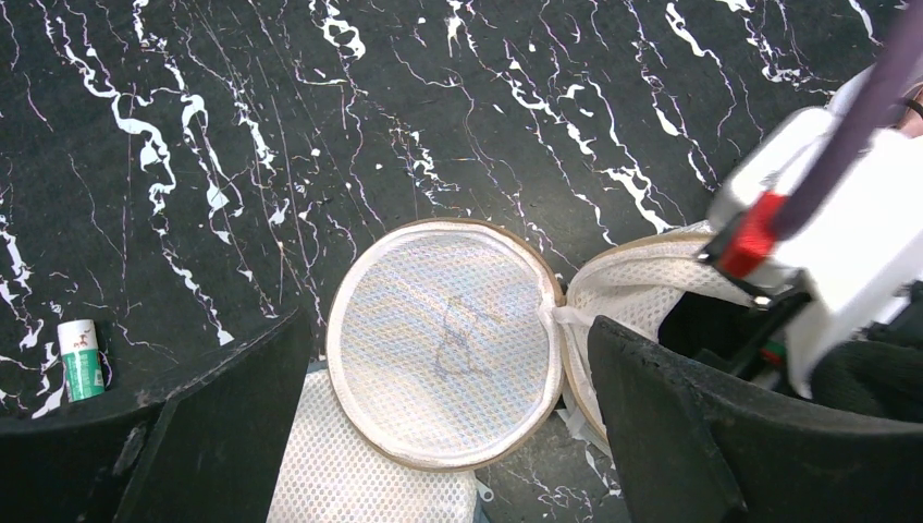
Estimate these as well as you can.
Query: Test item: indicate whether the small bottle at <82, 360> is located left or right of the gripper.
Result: left
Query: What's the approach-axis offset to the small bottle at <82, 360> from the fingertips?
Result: around 6.7 cm
